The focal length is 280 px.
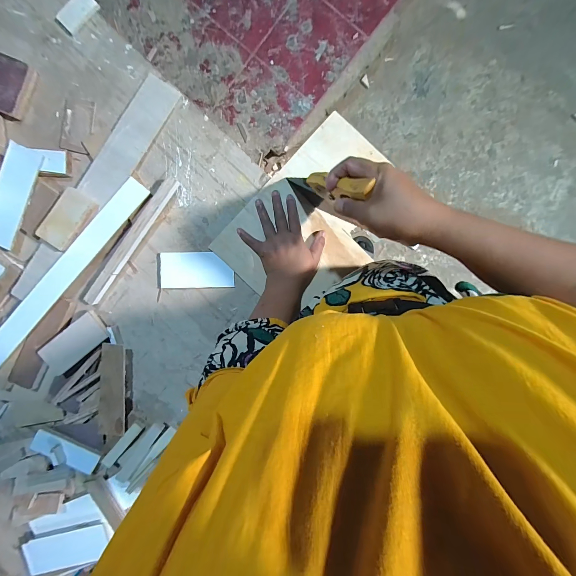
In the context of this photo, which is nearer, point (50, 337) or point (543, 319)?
point (543, 319)

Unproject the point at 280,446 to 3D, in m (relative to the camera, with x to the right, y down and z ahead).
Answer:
(-0.004, 0.093, 0.167)

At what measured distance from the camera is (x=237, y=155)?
20.14 inches

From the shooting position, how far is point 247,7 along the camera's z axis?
39.61 inches

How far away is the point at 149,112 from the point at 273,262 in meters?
0.34

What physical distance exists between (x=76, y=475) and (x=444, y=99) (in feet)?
5.33

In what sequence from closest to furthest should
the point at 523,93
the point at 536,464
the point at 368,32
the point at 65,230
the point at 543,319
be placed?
1. the point at 536,464
2. the point at 543,319
3. the point at 65,230
4. the point at 368,32
5. the point at 523,93

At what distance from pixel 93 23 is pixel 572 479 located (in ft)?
2.61

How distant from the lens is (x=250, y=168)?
512 mm

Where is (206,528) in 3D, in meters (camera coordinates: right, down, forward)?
(-0.041, 0.122, 0.143)

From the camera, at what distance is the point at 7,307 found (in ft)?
1.67

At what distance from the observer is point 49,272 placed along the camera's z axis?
0.49 m

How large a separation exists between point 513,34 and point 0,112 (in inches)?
63.97

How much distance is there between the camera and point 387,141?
1.16m

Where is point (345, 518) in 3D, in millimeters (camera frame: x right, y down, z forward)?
(28, 112, 138)

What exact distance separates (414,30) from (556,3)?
0.54 meters

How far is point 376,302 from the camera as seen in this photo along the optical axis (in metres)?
0.32

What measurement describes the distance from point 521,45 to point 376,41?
0.57 metres

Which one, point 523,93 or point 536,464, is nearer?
point 536,464

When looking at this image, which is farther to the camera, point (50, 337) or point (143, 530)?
point (50, 337)

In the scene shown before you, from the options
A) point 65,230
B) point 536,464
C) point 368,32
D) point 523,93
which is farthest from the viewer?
point 523,93

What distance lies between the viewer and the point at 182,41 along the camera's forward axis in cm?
102.1

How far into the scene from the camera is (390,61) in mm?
1111
